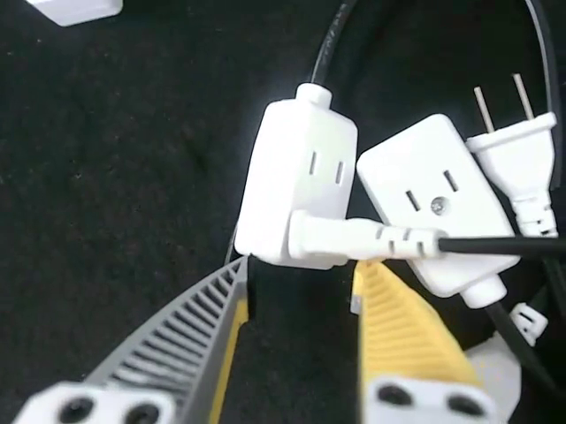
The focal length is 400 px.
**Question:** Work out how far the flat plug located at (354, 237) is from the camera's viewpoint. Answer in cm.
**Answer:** 10.8 cm, roughly.

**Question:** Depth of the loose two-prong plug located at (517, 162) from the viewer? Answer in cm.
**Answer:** The depth is 12.6 cm.

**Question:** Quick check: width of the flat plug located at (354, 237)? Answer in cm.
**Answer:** 1.1 cm, roughly.

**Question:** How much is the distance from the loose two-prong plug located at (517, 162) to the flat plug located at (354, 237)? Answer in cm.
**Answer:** About 6.1 cm, straight-line.

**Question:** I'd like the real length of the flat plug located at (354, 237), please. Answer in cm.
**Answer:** It's about 4.1 cm long.

